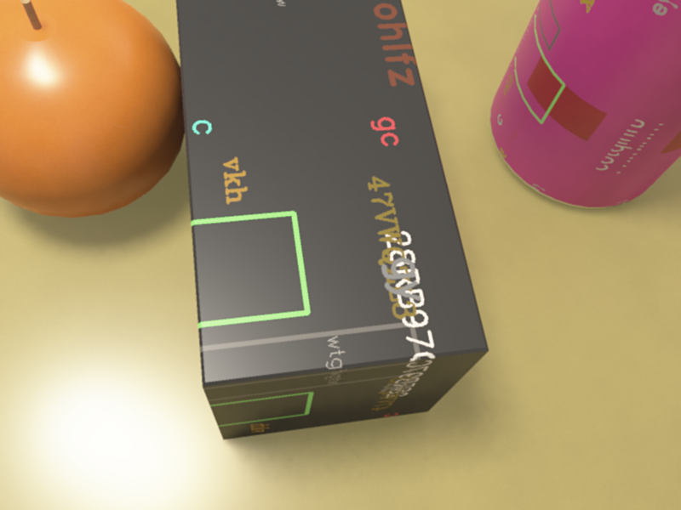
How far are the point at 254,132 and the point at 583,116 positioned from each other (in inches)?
4.42

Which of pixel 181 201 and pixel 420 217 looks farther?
pixel 181 201

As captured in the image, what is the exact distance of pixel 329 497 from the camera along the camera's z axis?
8.43 inches

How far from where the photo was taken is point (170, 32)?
0.288 metres

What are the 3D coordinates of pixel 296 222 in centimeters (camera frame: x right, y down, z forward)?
(-1.1, -0.8, 17.3)

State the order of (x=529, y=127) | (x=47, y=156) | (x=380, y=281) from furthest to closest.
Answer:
(x=529, y=127), (x=47, y=156), (x=380, y=281)

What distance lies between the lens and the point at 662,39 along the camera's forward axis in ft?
0.610

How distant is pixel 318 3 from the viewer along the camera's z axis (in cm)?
20.5

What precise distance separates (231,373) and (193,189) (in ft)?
0.165

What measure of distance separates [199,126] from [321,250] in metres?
0.049

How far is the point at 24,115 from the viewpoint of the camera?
190mm

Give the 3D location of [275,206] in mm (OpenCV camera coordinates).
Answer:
(-17, -12, 174)

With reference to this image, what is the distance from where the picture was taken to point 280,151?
0.595ft

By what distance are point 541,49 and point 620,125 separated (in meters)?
0.036

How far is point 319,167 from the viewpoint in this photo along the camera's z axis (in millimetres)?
180

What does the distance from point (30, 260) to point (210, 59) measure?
0.342 feet

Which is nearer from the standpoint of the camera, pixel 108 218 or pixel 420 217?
pixel 420 217

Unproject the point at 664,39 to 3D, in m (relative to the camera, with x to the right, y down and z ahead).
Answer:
(0.090, -0.060, 0.186)

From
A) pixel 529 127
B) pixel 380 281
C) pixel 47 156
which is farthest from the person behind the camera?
pixel 529 127

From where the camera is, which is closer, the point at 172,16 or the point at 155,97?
the point at 155,97

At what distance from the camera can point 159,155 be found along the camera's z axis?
217 mm

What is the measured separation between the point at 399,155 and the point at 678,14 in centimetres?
8.2

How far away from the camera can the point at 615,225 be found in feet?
0.876
